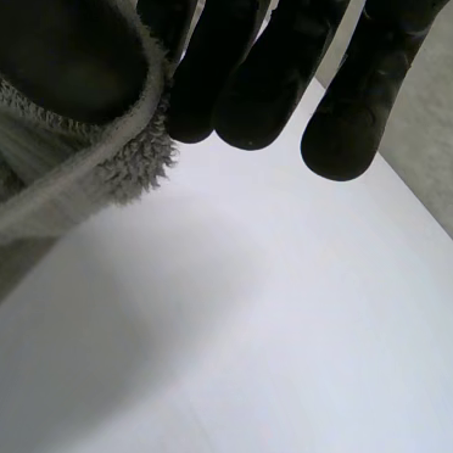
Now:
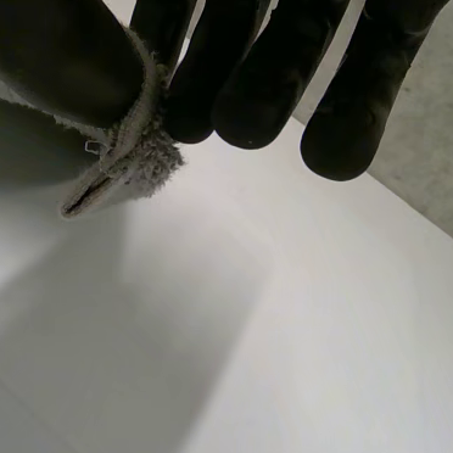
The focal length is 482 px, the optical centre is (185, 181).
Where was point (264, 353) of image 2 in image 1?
out of view
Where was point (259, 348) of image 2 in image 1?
out of view
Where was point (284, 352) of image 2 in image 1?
out of view
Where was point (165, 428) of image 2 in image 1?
out of view
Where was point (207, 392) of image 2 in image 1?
out of view
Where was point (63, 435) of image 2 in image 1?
out of view
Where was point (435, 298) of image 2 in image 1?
out of view
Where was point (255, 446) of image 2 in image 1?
out of view
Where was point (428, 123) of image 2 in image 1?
out of view
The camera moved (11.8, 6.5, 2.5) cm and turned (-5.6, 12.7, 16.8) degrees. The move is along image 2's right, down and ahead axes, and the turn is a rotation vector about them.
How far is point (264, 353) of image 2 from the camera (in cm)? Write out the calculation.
Same point in image 1: out of view, so can't triangulate
Depth ≈ 23.9 cm
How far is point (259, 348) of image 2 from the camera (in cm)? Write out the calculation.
Same point in image 1: out of view, so can't triangulate
Depth ≈ 24.0 cm
